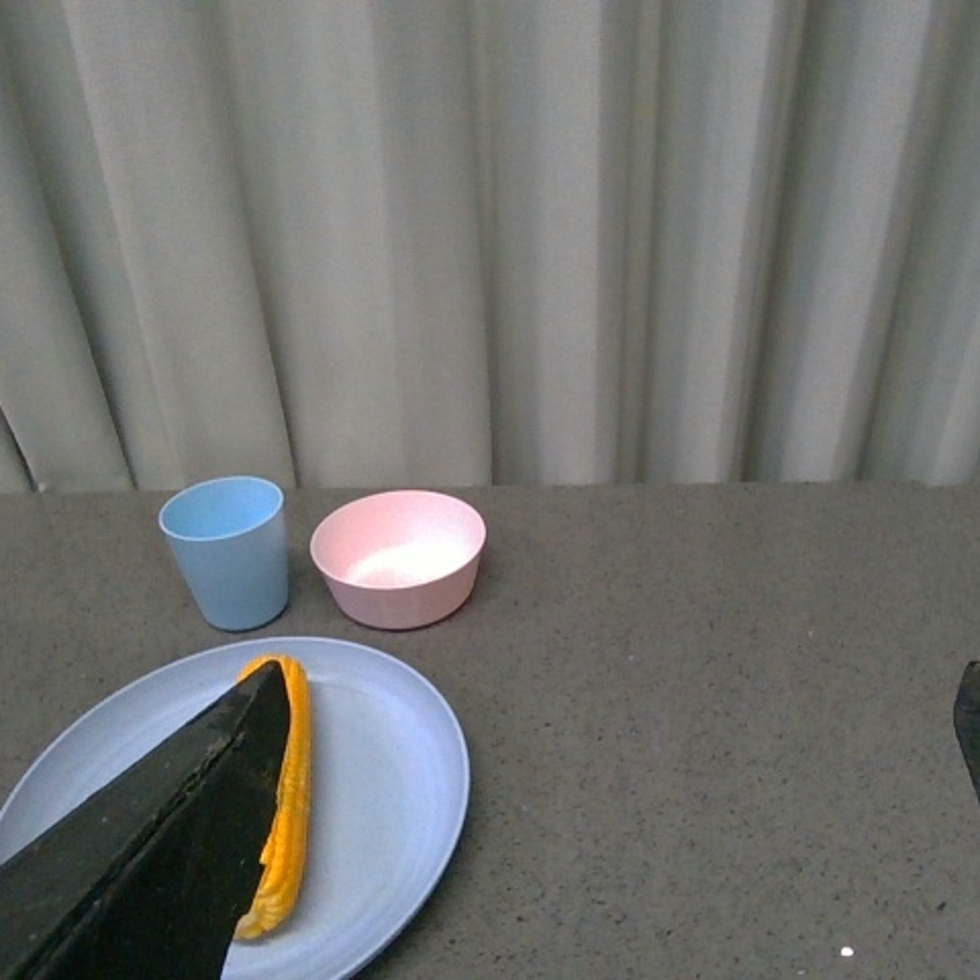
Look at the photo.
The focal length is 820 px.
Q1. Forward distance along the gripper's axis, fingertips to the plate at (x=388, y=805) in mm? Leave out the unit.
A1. 199

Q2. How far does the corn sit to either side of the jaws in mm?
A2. left: 121

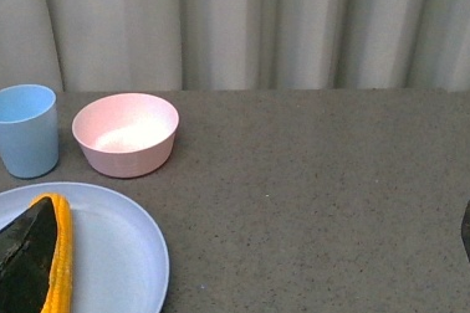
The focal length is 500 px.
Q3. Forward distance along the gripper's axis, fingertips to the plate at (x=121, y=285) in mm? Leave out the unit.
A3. 199

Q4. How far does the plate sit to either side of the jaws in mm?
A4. left: 80

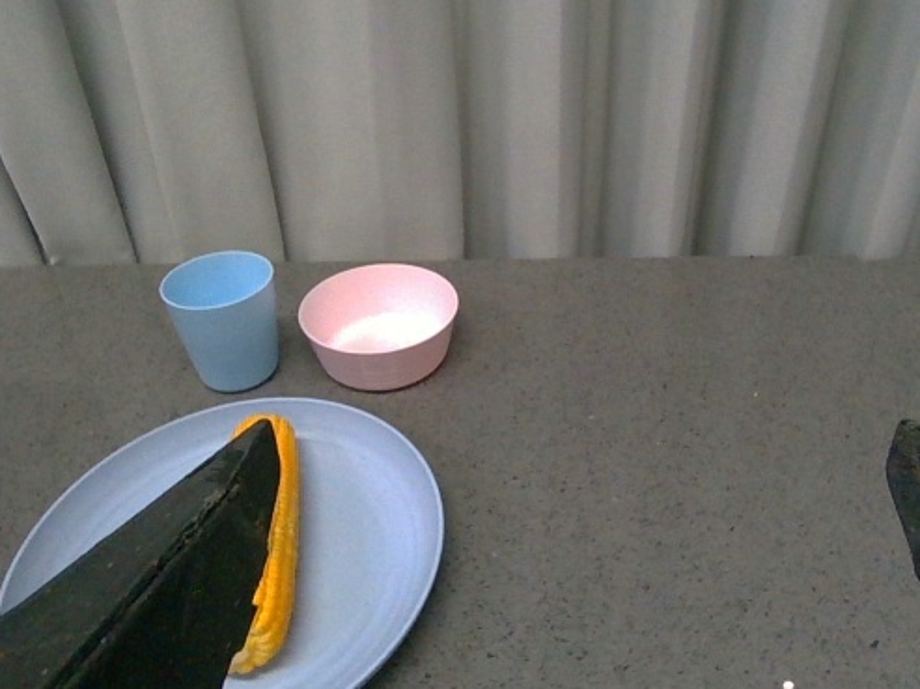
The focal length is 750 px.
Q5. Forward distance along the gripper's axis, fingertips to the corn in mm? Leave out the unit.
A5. 157

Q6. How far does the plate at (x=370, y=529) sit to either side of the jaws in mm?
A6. left: 86

